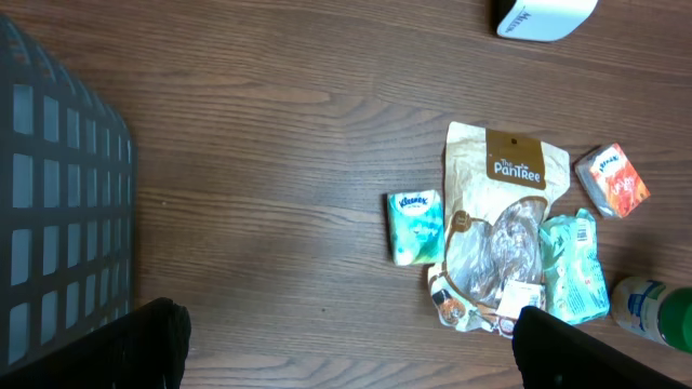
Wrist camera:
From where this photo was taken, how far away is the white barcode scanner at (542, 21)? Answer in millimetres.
381 millimetres.
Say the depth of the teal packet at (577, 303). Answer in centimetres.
38.6 centimetres.
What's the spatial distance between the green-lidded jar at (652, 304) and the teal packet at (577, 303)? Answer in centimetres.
7.5 centimetres.
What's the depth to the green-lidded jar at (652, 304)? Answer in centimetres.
37.6 centimetres.
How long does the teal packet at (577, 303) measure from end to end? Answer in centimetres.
11.9 centimetres.
